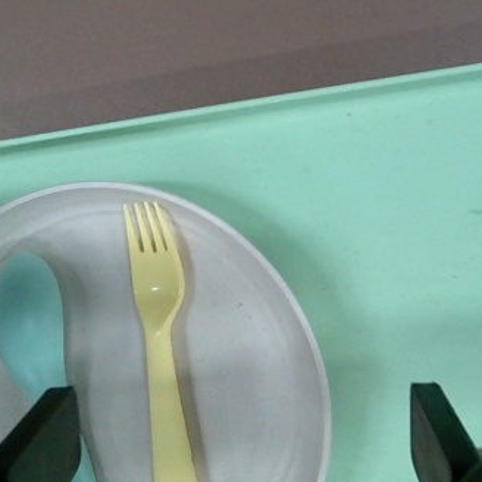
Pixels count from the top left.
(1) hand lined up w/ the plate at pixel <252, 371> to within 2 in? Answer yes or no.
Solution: Yes.
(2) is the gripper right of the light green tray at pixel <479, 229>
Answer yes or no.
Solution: No.
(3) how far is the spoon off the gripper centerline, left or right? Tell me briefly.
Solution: 4.1 in to the left.
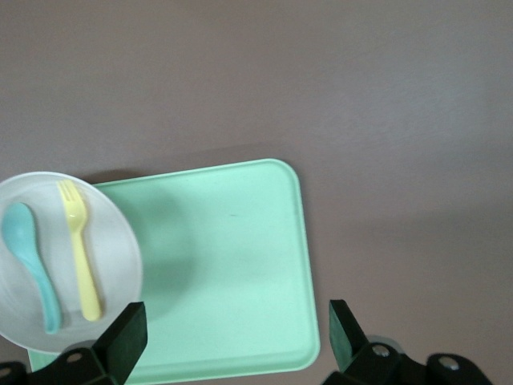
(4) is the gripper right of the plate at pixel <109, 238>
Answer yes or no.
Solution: Yes.
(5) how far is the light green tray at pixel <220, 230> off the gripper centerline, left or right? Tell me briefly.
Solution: 1.3 in to the left.
